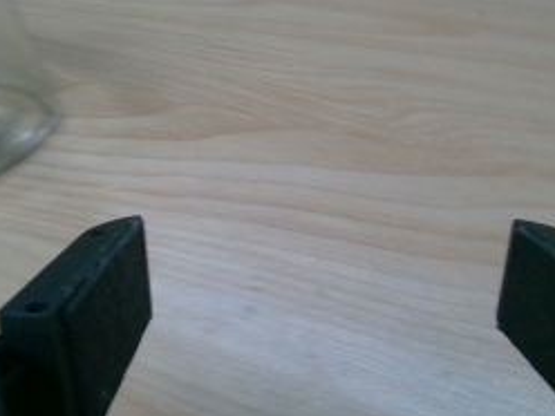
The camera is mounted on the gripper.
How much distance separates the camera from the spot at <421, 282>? roughly 15.4 centimeters
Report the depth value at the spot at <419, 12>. roughly 27.2 centimeters
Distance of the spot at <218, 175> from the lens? roughly 18.9 centimeters
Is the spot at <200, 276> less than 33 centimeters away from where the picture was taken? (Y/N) Y
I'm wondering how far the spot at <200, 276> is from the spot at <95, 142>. roughly 8.5 centimeters
